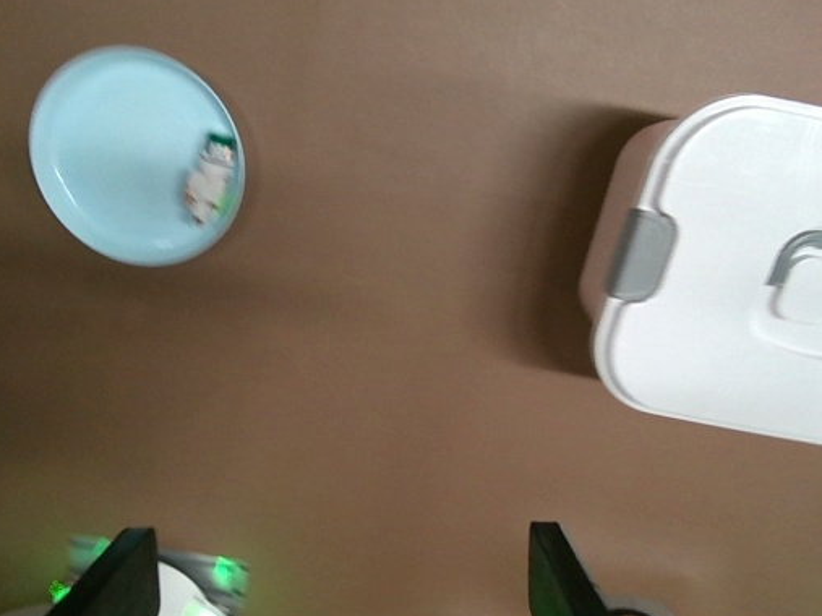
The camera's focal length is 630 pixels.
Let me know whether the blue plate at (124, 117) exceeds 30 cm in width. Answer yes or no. no
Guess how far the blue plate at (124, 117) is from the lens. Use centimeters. 55.0 cm
